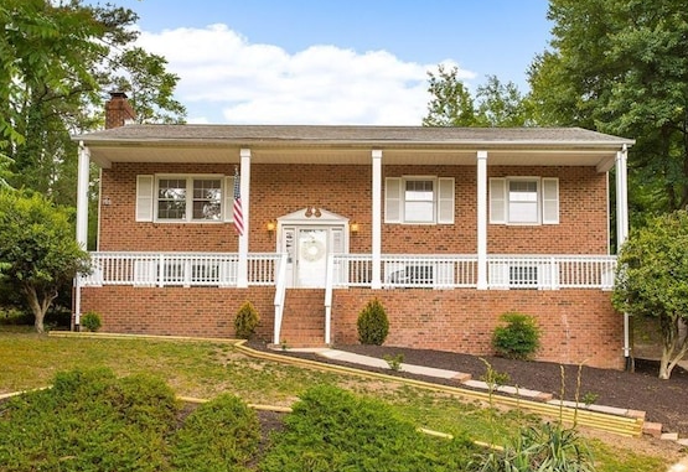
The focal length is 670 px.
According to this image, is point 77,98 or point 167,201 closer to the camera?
point 167,201

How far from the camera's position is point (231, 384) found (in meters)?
9.48

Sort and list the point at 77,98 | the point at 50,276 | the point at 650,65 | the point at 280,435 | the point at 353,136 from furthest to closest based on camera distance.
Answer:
the point at 77,98 → the point at 650,65 → the point at 353,136 → the point at 50,276 → the point at 280,435

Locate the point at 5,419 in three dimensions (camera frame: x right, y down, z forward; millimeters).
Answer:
(-3562, 1931, 7173)

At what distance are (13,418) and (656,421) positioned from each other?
828 cm

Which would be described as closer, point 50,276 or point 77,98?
point 50,276

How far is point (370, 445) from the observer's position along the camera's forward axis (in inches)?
263

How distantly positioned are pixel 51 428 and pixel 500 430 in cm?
491

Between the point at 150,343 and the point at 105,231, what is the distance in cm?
582

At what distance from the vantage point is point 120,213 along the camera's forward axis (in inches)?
674

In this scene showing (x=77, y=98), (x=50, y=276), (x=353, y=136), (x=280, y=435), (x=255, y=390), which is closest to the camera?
(x=280, y=435)

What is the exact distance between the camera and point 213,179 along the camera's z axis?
17.4 metres

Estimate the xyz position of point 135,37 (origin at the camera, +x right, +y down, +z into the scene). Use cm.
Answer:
(-836, -796, 2701)

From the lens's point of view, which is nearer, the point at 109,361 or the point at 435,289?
the point at 109,361

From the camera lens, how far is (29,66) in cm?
445

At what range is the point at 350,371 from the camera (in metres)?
10.7

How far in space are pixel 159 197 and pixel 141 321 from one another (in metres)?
4.08

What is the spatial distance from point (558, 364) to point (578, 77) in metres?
13.3

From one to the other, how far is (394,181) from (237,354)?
23.6ft

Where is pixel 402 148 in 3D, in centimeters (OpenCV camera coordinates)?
(131, -198, 1505)

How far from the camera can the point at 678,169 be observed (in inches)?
825

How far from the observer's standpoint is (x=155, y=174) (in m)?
17.1

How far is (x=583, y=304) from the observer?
1397 cm
